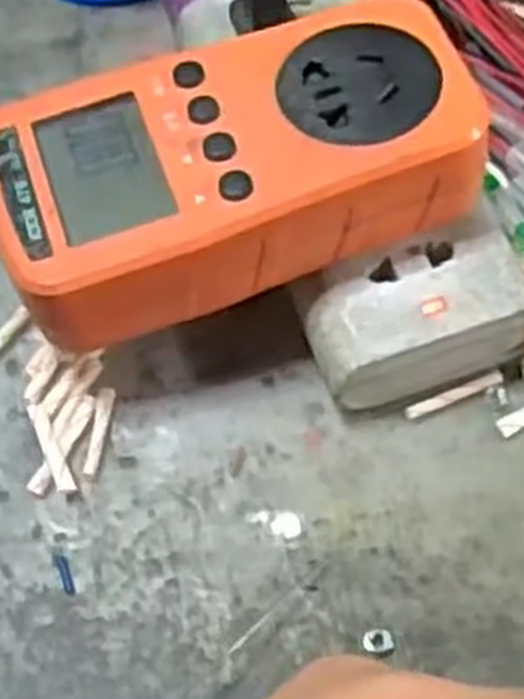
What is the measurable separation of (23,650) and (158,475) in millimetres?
59

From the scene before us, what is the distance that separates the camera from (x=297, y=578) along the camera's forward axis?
26.9 cm

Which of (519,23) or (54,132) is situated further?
(519,23)

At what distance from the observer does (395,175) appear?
268mm

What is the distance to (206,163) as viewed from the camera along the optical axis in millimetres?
269

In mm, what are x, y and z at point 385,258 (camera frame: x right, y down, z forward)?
(34, -25, 293)

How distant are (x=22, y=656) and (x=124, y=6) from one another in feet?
0.796

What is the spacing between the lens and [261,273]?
0.908ft

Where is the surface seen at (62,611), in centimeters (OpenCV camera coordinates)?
(-5.1, 6.7, 26.1)

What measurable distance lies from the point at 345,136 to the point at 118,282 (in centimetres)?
6.9

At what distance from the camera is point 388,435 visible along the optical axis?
0.294m

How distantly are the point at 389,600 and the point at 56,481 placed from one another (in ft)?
0.306

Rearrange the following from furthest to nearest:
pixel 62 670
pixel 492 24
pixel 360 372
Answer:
1. pixel 492 24
2. pixel 360 372
3. pixel 62 670

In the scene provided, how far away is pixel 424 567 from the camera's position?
0.272 meters

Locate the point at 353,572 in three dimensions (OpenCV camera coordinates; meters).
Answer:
(0.024, 0.059, 0.270)

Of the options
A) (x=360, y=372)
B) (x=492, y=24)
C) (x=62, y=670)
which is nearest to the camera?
(x=62, y=670)

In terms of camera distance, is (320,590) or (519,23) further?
(519,23)

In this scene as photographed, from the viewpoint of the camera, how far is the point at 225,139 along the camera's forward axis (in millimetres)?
272

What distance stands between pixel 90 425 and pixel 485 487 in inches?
4.36

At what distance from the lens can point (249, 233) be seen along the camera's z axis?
10.37 inches

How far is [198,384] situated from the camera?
30.3 cm

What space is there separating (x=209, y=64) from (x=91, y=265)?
0.222 ft
